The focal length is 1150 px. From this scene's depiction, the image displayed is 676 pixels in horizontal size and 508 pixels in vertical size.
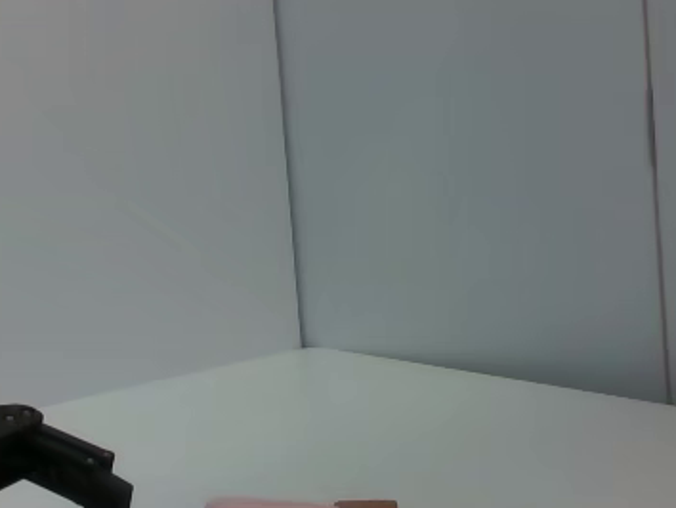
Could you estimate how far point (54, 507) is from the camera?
0.664m

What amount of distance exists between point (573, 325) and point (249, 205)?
32.9cm

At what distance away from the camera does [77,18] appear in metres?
0.927

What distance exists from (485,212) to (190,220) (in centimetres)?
26.4

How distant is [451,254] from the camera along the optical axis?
0.942 metres

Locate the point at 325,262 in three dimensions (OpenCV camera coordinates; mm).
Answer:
(-11, 8, 1059)

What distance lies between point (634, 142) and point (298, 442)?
0.303 m

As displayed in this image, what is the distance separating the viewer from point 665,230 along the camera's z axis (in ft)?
2.600

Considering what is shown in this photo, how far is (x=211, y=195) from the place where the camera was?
102.2 centimetres

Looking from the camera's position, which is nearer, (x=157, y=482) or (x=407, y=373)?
(x=157, y=482)

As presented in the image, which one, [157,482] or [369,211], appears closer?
[157,482]

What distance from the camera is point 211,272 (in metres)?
1.028

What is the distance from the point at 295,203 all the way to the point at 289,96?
9.8 centimetres

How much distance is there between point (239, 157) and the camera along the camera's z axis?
1.038m

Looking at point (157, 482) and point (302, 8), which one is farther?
point (302, 8)

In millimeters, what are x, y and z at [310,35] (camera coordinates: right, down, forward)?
(-25, -192, 1023)

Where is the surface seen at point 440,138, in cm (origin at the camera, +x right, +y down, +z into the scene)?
(8.1, -9.2, 93.1)

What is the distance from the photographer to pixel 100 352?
0.964 meters

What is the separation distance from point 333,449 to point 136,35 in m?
0.414

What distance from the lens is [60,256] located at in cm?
93.4

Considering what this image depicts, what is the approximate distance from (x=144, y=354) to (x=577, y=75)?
0.428 m
